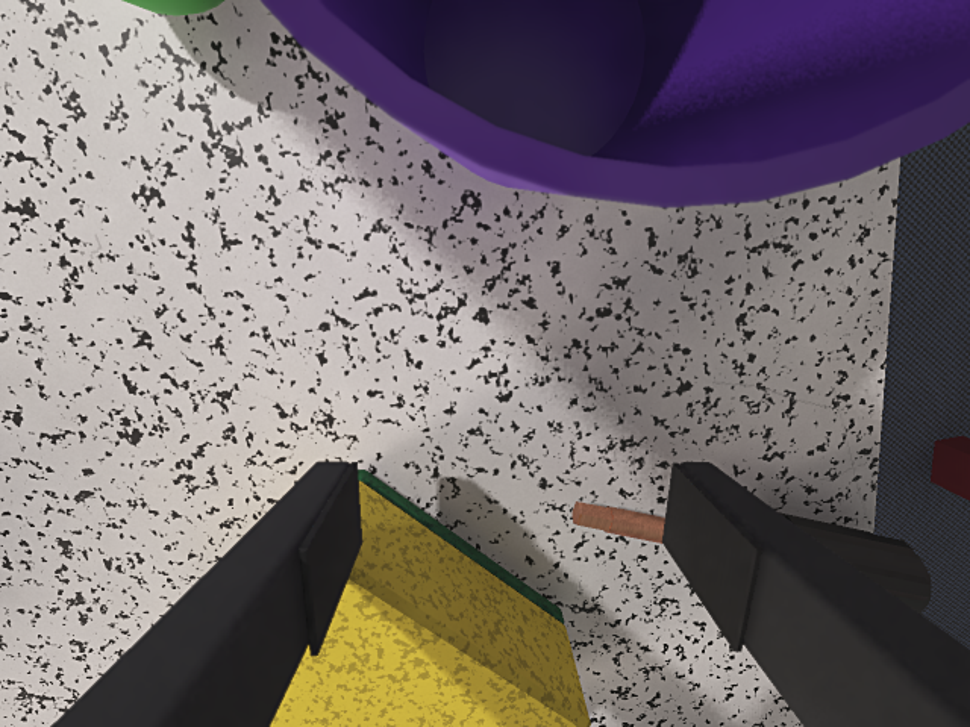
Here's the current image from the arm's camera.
(1) up/down in my cam frame to face pixel (234, 308)
Solution: up
(2) What left-right shift would put the TCP in line with the sponge at pixel (434, 636)? Give it in millimeters. Number only. Use signs: + is left.
Solution: 20
(3) Give me the range from the camera to pixel (0, 153). Give it in millimeters. Number only.
Solution: 109
(4) sideways offset pixel (0, 153) vs gripper
Give it in millimeters. Number only. Use signs: + is left.
Solution: 132
(5) The gripper tips — how far from pixel (265, 300)? Give it in millimeters. Number only.
Solution: 89
(6) Tell me which way, left or right, the TCP should go for pixel (234, 308).
Solution: left
(7) How much more forward travel do the fingers need to be level with pixel (234, 308)? Give it in millimeters. Number only.
Solution: 35
